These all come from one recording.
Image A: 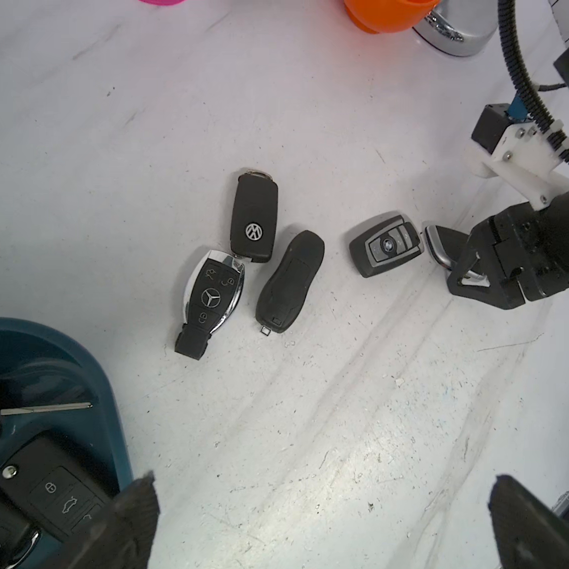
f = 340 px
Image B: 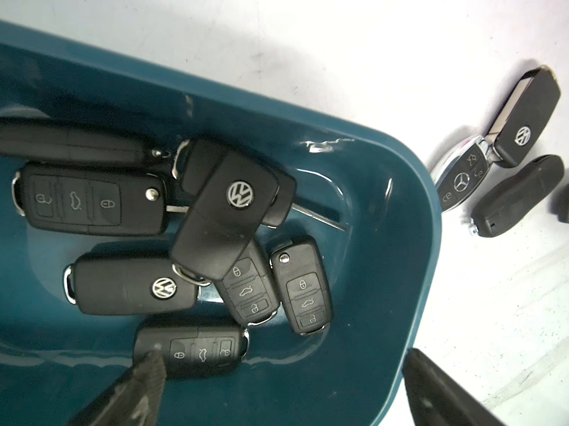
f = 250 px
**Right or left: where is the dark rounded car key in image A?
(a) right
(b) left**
a

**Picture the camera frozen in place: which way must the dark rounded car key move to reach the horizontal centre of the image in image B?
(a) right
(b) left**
a

